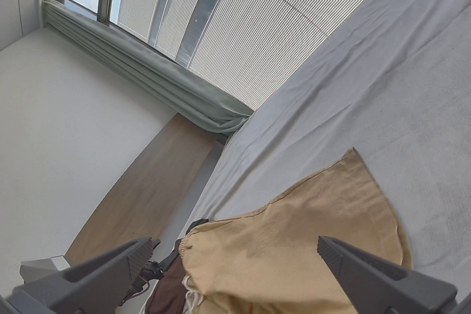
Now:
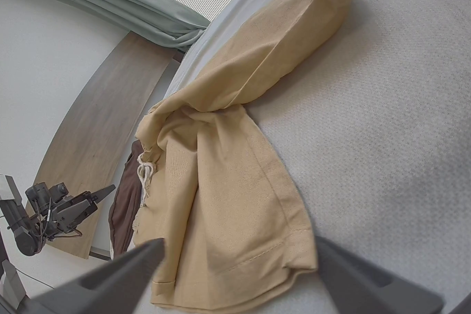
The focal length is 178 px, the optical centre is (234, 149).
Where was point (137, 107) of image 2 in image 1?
[180, 190]
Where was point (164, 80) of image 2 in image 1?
[206, 165]
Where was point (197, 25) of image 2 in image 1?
[240, 113]
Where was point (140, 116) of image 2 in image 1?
[182, 199]
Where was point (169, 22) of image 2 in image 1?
[213, 109]
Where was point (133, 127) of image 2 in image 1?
[173, 210]
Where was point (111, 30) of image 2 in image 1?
[160, 108]
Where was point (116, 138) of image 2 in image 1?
[157, 219]
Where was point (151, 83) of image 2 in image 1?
[194, 167]
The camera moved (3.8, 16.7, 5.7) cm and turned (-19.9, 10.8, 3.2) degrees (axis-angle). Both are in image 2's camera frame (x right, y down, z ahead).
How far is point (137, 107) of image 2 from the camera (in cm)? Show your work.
Match in image 1: (180, 190)
Lens distortion: too large to triangulate
Depth by eye ≈ 99.4 cm
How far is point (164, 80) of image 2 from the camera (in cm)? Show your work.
Match in image 1: (206, 165)
Lens distortion: too large to triangulate
Depth by eye ≈ 114.3 cm
